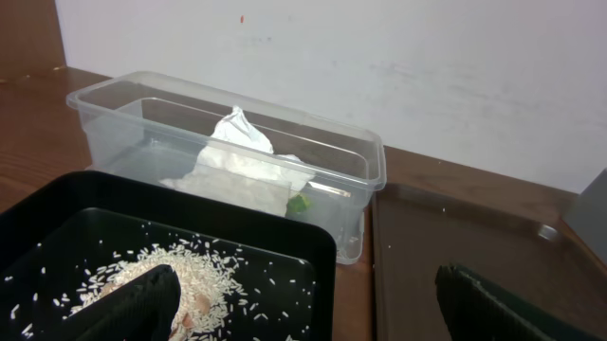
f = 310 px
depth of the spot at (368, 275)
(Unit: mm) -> Roughly 324 millimetres from the viewpoint.
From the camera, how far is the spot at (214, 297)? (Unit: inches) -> 10.3 inches from the camera.
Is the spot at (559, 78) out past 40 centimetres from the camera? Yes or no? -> yes
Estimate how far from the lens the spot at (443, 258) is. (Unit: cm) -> It's about 36.7 centimetres away.
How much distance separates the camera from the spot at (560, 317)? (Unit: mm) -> Roughly 324 millimetres.
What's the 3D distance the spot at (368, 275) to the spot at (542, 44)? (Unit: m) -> Estimated: 0.473 metres.
